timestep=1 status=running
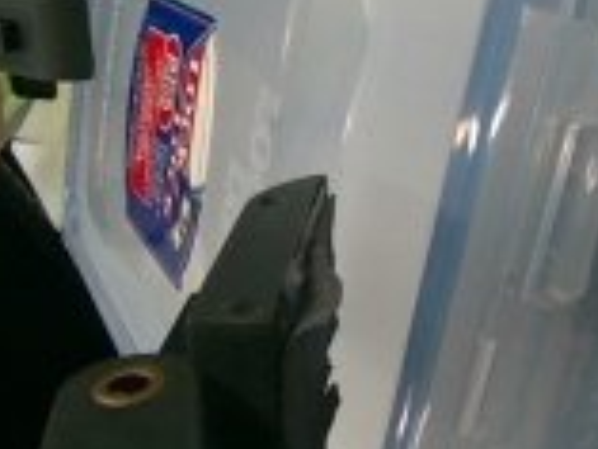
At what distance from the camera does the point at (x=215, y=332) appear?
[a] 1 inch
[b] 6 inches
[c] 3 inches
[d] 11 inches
[c] 3 inches
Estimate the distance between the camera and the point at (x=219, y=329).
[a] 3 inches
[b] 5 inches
[a] 3 inches
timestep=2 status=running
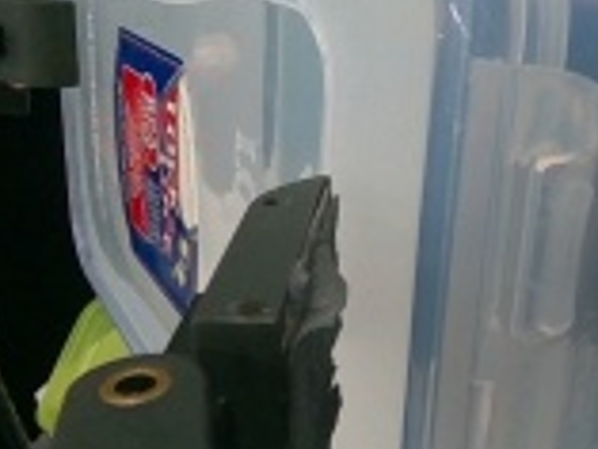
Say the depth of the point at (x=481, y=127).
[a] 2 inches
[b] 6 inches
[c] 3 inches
[c] 3 inches
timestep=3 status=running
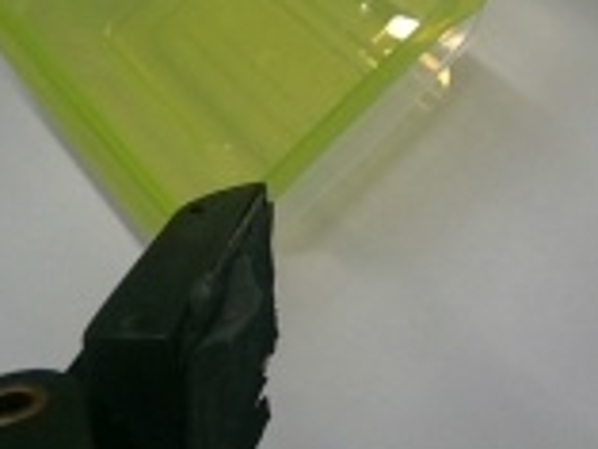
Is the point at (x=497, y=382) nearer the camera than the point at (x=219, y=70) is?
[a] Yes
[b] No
[a] Yes
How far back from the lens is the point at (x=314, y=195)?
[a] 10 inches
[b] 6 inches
[a] 10 inches
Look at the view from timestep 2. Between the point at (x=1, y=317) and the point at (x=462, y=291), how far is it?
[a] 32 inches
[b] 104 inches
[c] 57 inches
[c] 57 inches
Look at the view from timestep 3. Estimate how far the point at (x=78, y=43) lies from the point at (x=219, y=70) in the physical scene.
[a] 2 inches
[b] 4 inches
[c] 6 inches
[a] 2 inches
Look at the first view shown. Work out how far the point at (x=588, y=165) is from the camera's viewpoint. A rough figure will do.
3 inches
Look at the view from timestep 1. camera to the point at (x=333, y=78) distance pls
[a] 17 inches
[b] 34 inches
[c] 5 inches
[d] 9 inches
[c] 5 inches
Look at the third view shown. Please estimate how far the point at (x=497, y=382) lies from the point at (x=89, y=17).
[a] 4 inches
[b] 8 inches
[b] 8 inches
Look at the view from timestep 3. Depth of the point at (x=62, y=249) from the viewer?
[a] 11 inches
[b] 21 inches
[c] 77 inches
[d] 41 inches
[a] 11 inches
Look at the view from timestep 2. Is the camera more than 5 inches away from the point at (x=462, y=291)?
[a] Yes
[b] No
[b] No
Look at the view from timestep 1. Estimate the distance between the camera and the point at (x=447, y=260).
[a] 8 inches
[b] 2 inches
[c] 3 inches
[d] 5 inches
[c] 3 inches
